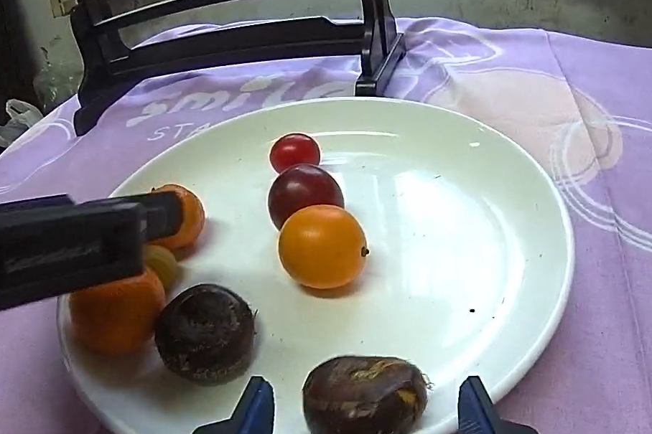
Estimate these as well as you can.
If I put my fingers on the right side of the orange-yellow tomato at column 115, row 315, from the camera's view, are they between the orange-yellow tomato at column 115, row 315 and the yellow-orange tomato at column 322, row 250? Yes
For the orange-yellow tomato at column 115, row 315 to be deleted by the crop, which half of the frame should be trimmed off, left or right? Left
